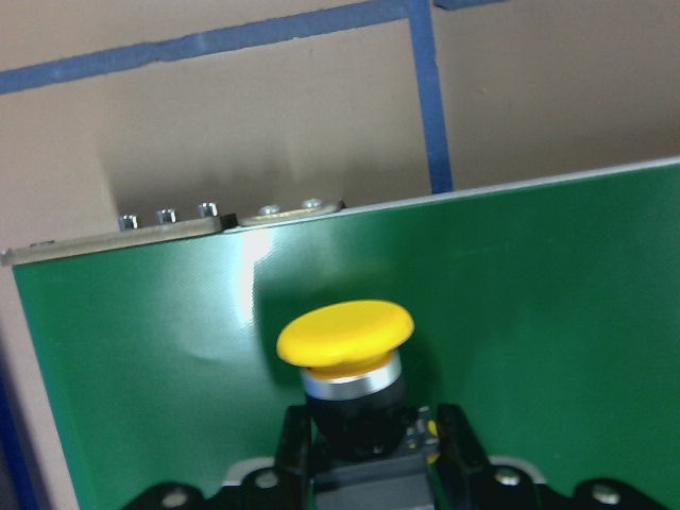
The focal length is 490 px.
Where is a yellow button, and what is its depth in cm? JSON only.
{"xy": [351, 335], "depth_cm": 13.7}
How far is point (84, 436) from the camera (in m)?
0.18
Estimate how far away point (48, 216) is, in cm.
23.8
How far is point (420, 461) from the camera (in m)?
0.14
